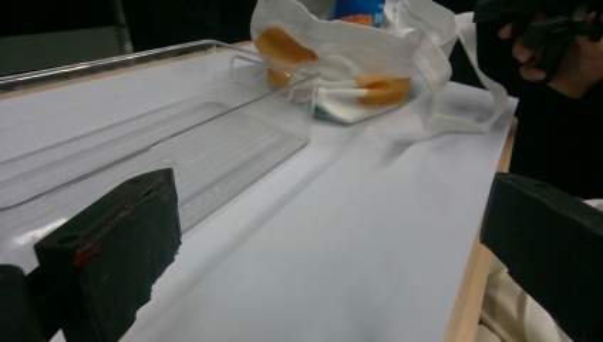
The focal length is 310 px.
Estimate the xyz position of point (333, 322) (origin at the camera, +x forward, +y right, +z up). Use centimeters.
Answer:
(17.8, 1.8, -8.7)

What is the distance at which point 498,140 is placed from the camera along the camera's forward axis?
39.3 cm

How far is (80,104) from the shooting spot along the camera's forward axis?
0.361 metres

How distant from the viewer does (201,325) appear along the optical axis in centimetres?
16.8

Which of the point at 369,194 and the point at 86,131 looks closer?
the point at 369,194

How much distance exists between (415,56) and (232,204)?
0.213 metres

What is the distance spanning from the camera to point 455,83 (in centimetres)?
56.0

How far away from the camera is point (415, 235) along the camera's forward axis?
243 millimetres

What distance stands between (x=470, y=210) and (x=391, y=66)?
0.196 metres

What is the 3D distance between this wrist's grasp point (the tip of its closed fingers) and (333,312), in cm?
10.4

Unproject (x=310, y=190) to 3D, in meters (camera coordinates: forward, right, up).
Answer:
(0.275, 0.008, -0.017)

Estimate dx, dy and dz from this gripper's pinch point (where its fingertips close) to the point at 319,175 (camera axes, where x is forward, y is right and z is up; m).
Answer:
(0.180, 0.007, 0.003)

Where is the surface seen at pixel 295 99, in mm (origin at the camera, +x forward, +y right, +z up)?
(275, -6, 64)

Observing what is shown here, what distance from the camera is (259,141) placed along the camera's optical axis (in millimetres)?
262

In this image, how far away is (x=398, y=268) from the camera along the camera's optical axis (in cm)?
21.5

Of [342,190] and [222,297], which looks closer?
[222,297]

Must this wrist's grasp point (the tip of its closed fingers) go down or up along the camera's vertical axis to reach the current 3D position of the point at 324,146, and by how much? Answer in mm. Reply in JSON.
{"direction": "up", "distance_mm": 35}

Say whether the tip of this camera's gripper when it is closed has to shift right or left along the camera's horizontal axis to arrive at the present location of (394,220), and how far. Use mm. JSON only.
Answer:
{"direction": "right", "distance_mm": 67}

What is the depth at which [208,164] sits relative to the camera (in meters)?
0.220

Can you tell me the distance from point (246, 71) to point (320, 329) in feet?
0.996

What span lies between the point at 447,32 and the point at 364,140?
0.257 meters

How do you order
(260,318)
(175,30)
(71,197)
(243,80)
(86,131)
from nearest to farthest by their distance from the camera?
1. (71,197)
2. (260,318)
3. (86,131)
4. (243,80)
5. (175,30)

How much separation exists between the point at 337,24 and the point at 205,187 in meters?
0.226

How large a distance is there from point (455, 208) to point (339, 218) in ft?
0.363

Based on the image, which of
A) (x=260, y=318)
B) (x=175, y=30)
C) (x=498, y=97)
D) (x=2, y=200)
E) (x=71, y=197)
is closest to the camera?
(x=71, y=197)

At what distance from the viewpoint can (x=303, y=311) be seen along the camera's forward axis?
181 mm
